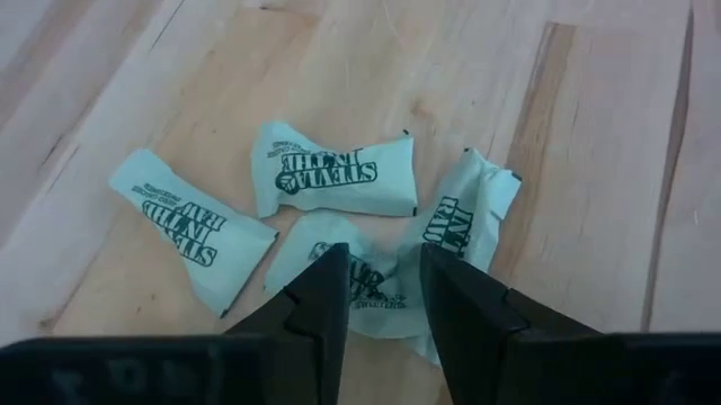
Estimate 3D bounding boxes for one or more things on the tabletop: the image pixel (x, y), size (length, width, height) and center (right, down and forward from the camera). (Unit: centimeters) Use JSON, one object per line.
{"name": "white paper sweetener packet", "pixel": [220, 246], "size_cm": [5.9, 3.1, 1.6], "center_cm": [-6.0, 0.8, 12.4]}

